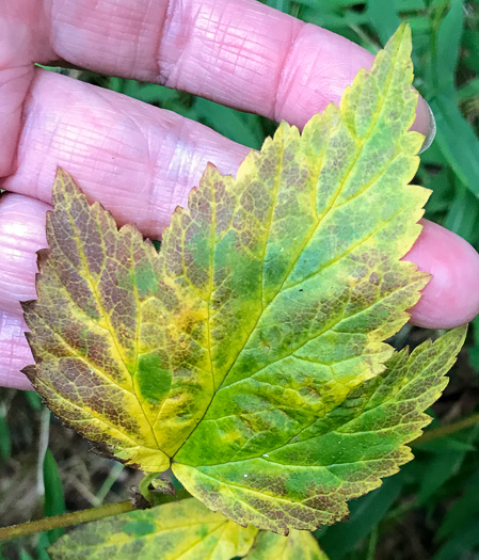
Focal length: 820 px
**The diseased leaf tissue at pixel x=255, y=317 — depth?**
Somewhere near 6.7 inches.

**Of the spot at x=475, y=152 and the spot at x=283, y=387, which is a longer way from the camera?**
The spot at x=475, y=152 is deeper.

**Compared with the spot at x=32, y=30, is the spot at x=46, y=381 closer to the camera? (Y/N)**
Y.

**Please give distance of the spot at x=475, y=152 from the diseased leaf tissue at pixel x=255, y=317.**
I'd say 3.8 inches.

